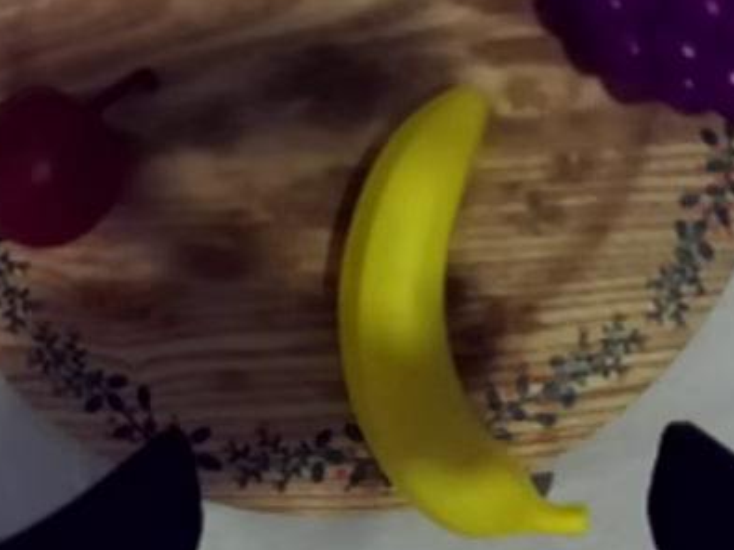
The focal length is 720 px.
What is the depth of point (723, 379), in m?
0.278
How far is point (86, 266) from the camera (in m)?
0.233
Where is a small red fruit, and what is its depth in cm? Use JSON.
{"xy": [45, 160], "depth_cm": 18.4}
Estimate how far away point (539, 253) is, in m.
0.253
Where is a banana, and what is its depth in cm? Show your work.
Pixel: (419, 318)
Opposite edges: (390, 137), (489, 536)
Size in the image = √((489 − 390)² + (536 − 137)²) = 411 px
Actual size ≈ 13.7 cm
Distance = focal length × actual size / size in the image = 720 × 13.7 / 411 = 24.0 cm
